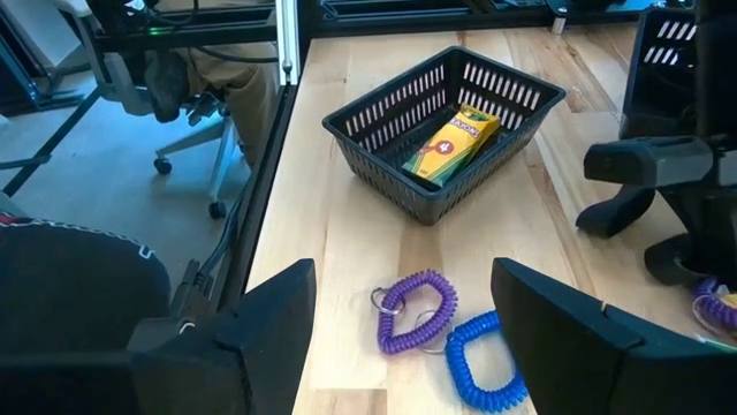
From the lens, the surface at (158, 330) is about 17.7 centimetres away.
In camera coordinates, the surface at (329, 253) has a depth of 26.6 centimetres.
The camera sees the surface at (221, 136) at a depth of 146.7 centimetres.
